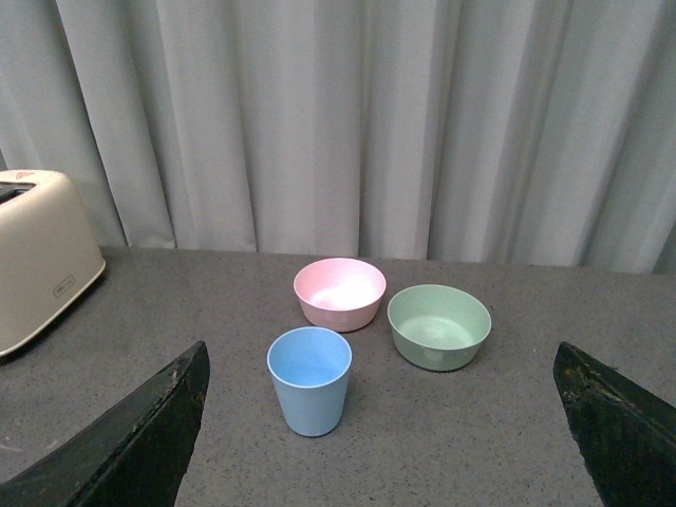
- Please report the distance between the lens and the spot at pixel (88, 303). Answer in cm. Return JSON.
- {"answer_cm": 58.7}
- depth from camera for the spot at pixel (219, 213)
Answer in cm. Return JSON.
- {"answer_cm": 67.5}
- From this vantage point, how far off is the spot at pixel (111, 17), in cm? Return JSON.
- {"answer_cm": 52.6}
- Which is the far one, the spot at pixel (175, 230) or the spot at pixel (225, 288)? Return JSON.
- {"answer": "spot at pixel (175, 230)"}
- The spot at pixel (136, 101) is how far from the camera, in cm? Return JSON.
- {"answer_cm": 58.8}
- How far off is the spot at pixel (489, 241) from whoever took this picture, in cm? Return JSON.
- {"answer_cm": 68.0}
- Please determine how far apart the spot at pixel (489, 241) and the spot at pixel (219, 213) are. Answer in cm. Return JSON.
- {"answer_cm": 43.8}
